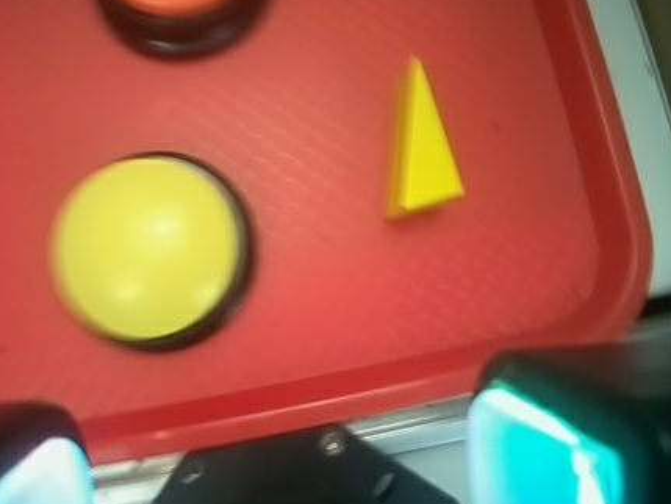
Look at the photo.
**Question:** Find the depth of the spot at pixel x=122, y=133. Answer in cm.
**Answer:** 25.3 centimetres.

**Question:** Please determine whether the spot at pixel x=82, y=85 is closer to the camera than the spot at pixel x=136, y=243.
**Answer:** No.

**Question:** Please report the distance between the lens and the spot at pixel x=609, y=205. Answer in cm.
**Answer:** 26.4 centimetres.

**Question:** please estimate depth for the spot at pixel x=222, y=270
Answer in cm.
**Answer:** 22.6 centimetres.

